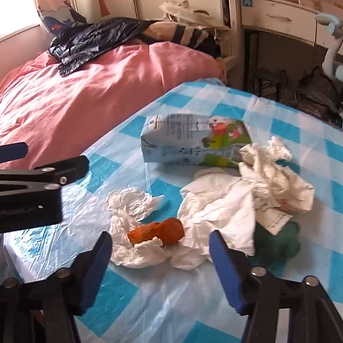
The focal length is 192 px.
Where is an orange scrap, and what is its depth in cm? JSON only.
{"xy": [158, 232], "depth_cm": 15.5}
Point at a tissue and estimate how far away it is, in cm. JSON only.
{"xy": [128, 206], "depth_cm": 19.5}
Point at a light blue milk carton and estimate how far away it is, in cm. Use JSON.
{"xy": [191, 140], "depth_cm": 20.4}
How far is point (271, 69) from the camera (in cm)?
110.9
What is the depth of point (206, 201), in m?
0.184
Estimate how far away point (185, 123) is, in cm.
20.5
